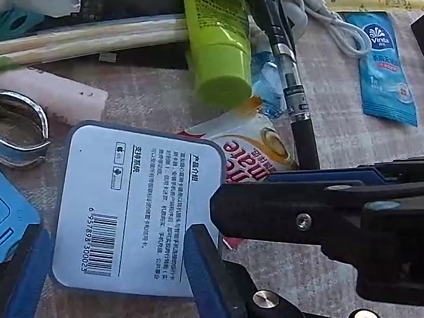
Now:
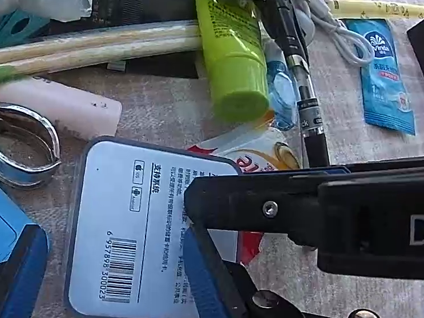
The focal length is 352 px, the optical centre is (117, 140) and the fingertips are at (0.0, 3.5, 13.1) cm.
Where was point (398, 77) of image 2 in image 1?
[399, 68]
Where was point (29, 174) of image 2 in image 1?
[21, 153]
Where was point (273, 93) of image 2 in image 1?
[262, 82]
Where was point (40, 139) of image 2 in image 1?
[33, 123]
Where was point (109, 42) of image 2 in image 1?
[99, 35]
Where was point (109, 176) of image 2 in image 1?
[92, 156]
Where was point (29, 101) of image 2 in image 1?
[23, 89]
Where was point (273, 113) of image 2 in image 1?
[260, 100]
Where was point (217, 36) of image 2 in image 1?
[201, 27]
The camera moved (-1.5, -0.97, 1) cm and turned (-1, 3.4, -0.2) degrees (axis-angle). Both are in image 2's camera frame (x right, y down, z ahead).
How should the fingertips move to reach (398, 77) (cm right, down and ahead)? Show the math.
In image 1: (399, 68)
Lens distortion: too large to triangulate
Estimated depth ≈ 22.1 cm
Right of the camera ≈ 23.6 cm
Down from the camera ≈ -5.3 cm
Offset = (right, down, depth) − fingertips = (23.6, -5.3, 22.1) − (0.0, 3.5, 13.1) = (23.6, -8.8, 9.0) cm
Would closing now pinch that exact spot? no
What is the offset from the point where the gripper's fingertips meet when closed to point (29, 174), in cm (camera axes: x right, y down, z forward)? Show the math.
In image 1: (21, 153)
Lens distortion: small
Without the rotation = (21, 153) rotated by (1, -3.4, 0.2) degrees = (-2, 147)
Shift in x = -2 − 29 = -31 px
Pixels from centre = -2 − 117 = -119 px
Depth = (focal length × move right − pixels from centre × move ahead) / shift = (352 × (-1.5) − (-119) × 1) / (-31) = (-528 − (-119)) / (-31) = -409 / (-31) = 13.2 cm
Right of the camera = (x − centre x) × depth / focal length = (29 − 117) × 13.2 / 352 = -3.3 cm
Down from the camera = (y − centre y) × depth / focal length = (174 − 140) × 13.2 / 352 = 1.3 cm
Offset = (right, down, depth) − fingertips = (-3.3, 1.3, 13.2) − (0.0, 3.5, 13.1) = (-3.3, -2.2, 0.1) cm
Would closing now pinch that exact spot? no
